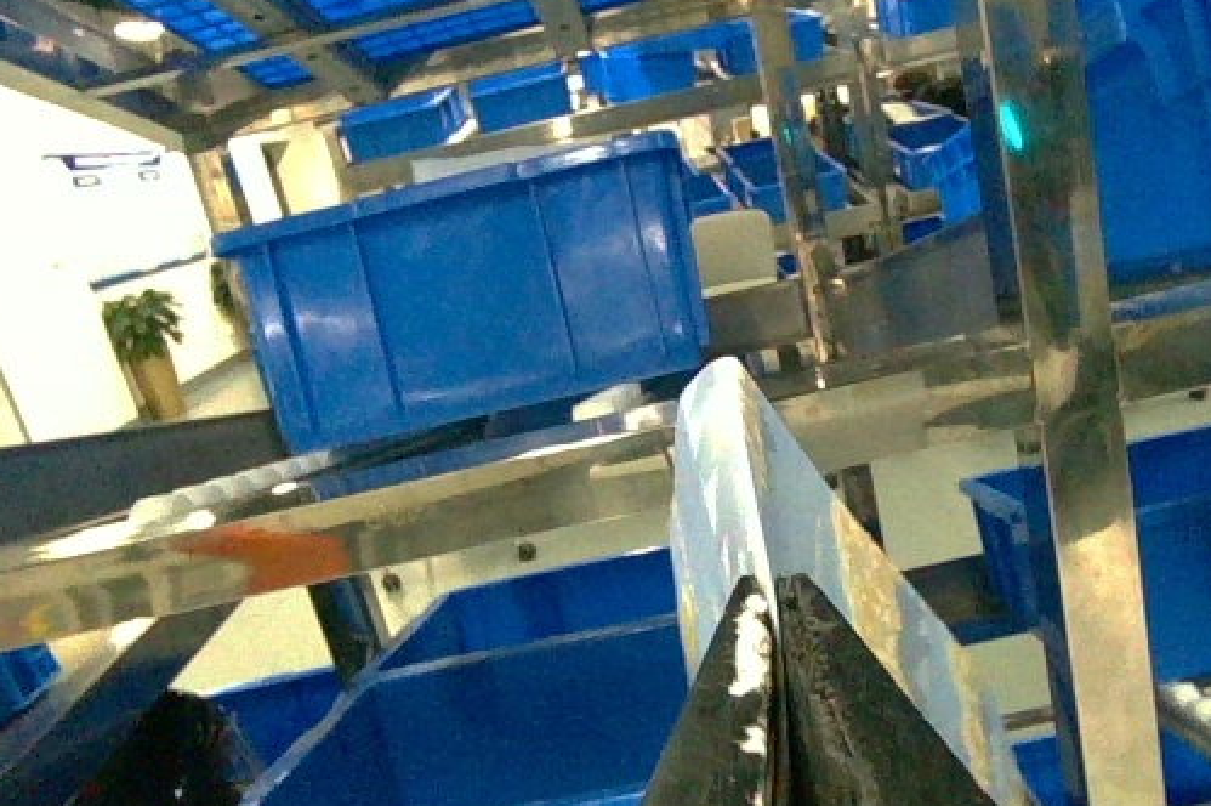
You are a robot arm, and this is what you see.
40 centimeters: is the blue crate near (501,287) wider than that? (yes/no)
No.
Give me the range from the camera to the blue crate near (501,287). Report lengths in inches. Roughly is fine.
Somewhere near 29 inches.
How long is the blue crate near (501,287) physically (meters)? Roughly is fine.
I'd say 0.34 meters.
